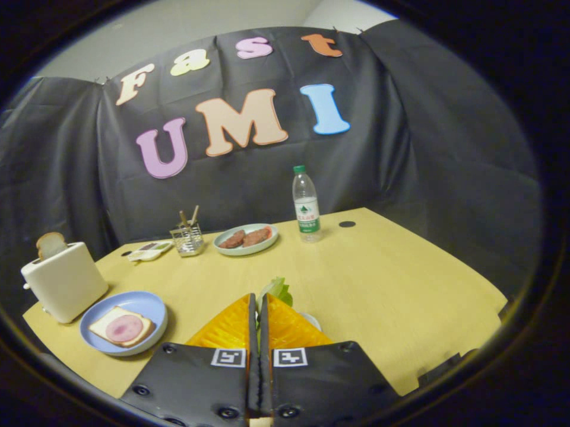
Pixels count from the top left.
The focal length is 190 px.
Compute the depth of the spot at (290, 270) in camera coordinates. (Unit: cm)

The spot at (290, 270) sits about 42.2 centimeters away.

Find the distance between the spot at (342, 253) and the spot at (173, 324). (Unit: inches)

approx 16.4 inches

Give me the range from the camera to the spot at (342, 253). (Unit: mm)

About 462 millimeters.

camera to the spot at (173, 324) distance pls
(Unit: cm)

About 25.3 centimeters from the camera.

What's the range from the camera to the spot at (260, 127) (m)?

Roughly 0.798 meters from the viewpoint.

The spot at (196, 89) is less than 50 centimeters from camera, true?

no

